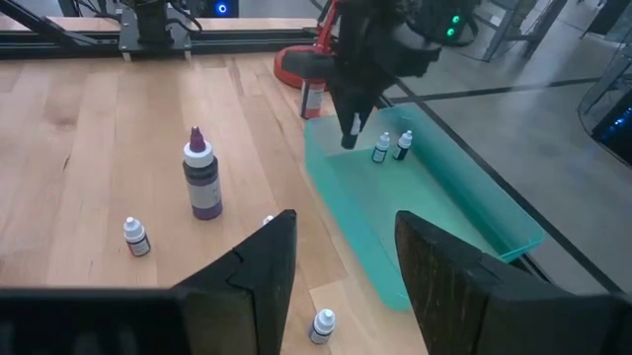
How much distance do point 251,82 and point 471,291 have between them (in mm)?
593

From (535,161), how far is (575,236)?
0.565 metres

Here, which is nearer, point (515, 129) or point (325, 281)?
point (325, 281)

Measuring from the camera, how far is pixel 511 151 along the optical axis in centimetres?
201.9

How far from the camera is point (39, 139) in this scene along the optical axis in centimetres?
42.6

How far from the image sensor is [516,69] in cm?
294.3

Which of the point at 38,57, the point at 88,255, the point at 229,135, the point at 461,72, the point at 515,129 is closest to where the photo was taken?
the point at 88,255

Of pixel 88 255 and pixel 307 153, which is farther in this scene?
pixel 307 153

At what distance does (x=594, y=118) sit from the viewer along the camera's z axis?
2.356 meters

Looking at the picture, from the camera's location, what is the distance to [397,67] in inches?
12.33

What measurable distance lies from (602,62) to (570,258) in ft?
9.956

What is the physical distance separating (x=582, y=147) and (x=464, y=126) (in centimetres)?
81.6

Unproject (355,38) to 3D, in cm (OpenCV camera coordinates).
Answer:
(4.3, -14.3, 33.3)

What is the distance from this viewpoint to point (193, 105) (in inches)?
20.73

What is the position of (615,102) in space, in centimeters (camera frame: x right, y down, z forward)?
(220.7, -54.7, 234.1)

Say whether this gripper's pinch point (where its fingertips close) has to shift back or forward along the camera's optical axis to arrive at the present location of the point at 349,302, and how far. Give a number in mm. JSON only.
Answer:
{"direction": "forward", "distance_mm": 218}

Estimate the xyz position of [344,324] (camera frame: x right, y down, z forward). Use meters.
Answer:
(0.029, 0.143, 0.310)

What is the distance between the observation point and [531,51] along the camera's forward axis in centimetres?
330.1

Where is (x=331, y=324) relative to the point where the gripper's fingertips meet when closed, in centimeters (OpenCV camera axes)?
(0.4, 10.8, 16.5)

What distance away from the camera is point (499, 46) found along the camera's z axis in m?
3.012

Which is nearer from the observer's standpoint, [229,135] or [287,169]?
[287,169]

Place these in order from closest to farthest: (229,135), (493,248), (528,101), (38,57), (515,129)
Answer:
1. (493,248)
2. (229,135)
3. (38,57)
4. (515,129)
5. (528,101)

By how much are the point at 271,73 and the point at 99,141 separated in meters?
0.327

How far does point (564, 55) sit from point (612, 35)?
2.321 feet

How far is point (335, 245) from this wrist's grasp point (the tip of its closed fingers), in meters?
0.271

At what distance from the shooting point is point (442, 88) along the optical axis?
249.6 centimetres

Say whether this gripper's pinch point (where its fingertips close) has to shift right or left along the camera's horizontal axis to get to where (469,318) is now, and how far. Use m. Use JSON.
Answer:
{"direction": "right", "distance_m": 0.020}
